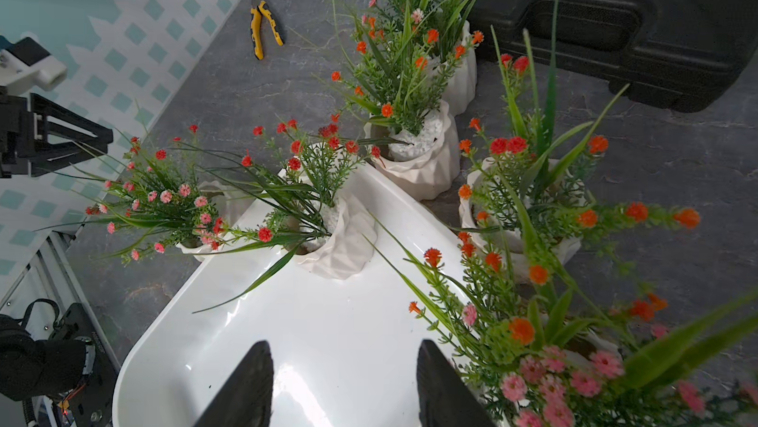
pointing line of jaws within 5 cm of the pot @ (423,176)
No
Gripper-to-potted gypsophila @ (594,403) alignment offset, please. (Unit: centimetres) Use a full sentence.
The gripper is lined up with the potted gypsophila @ (594,403) once it moves 10.3 cm right and 4.6 cm down.
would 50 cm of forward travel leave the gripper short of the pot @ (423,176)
No
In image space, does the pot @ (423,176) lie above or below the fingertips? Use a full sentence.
In the shot, the pot @ (423,176) is above the fingertips.
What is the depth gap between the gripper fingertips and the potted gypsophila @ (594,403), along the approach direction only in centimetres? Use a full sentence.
Along the tool axis, the potted gypsophila @ (594,403) sits beyond the tool tip by 1.9 cm.
